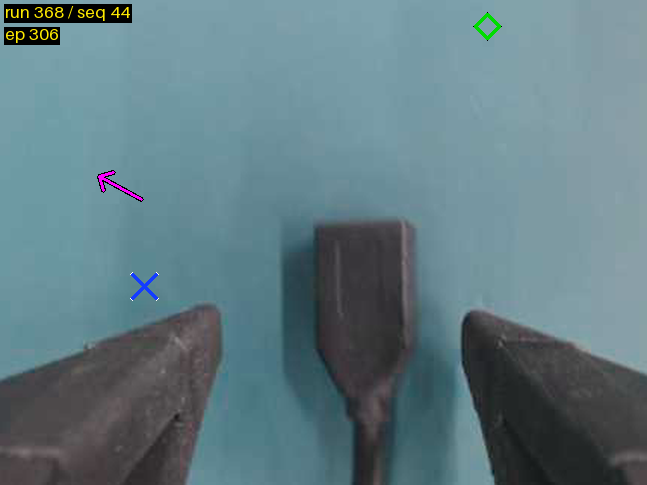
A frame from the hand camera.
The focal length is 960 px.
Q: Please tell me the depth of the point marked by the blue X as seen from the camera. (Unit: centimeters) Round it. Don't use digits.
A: Eighteen centimetres.
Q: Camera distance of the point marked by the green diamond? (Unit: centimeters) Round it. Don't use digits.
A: Eighteen centimetres.
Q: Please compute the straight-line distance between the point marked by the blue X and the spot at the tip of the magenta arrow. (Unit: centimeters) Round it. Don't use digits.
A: Two centimetres.
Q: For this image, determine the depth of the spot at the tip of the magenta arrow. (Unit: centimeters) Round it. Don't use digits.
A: Eighteen centimetres.
